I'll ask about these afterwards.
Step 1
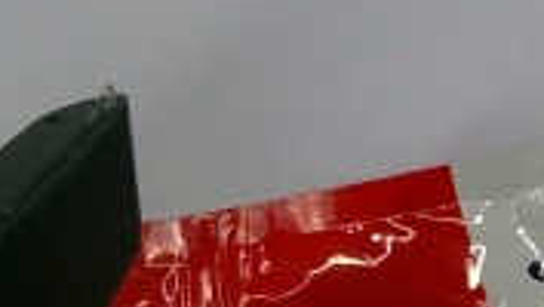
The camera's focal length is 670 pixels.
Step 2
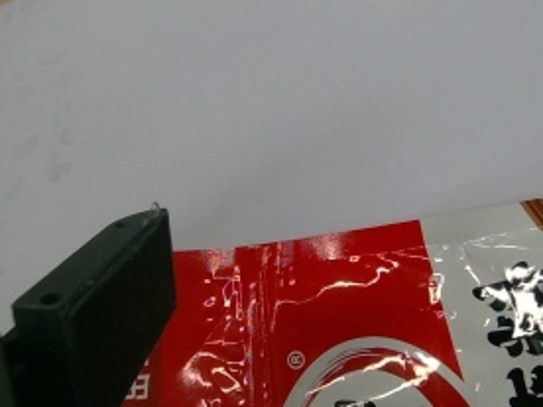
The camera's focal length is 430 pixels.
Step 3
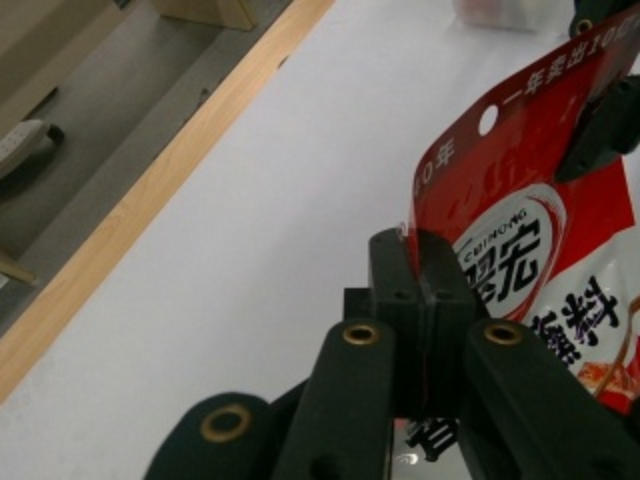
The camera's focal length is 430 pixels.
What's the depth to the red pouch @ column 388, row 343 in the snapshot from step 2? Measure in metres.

0.128

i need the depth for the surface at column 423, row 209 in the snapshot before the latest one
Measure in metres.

0.158

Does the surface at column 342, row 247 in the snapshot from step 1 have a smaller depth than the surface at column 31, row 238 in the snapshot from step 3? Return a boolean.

true

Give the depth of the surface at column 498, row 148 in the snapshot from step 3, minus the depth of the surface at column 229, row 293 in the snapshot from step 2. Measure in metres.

-0.039

